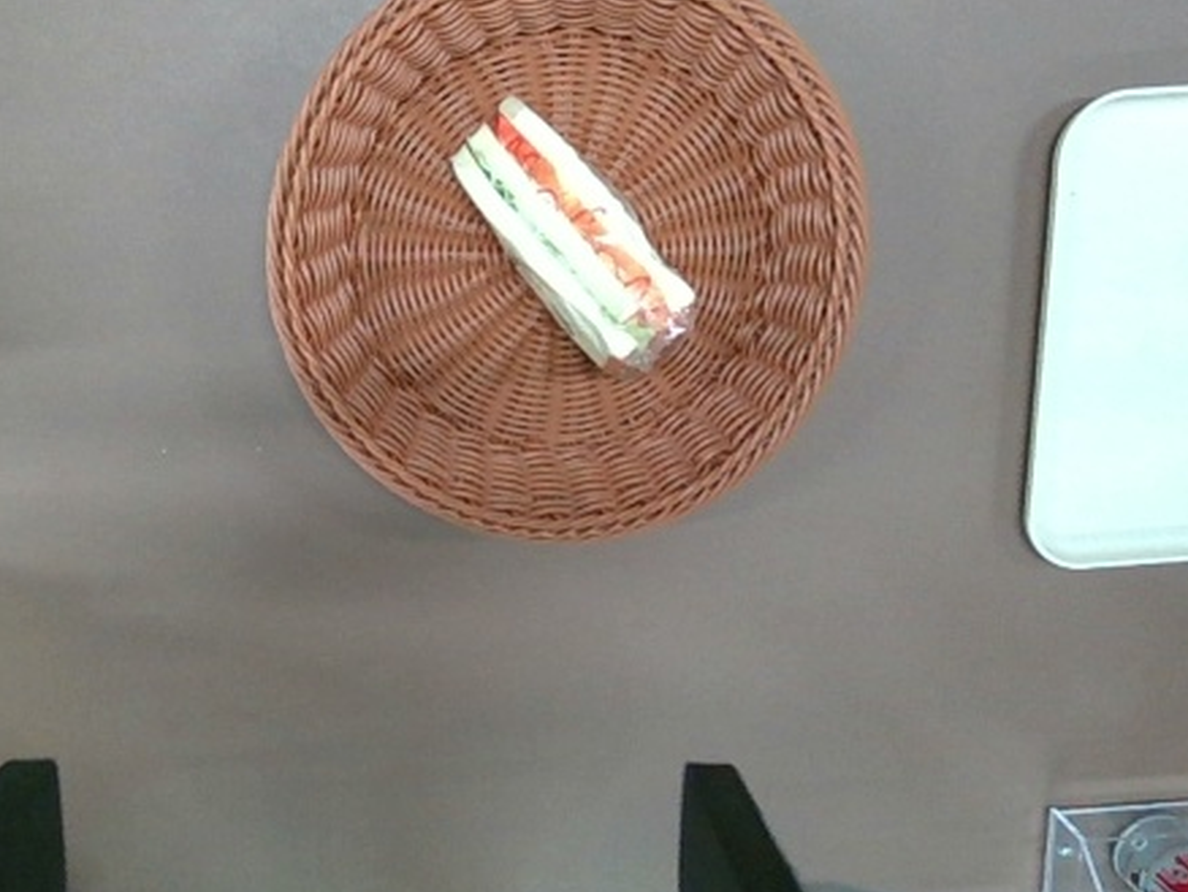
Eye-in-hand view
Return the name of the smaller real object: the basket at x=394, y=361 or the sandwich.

The sandwich

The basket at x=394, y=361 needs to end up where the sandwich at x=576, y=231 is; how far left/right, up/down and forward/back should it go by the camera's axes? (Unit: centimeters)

Right 8.8 cm, up 5.2 cm, back 9.6 cm

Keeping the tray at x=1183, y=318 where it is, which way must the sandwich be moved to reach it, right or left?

Right

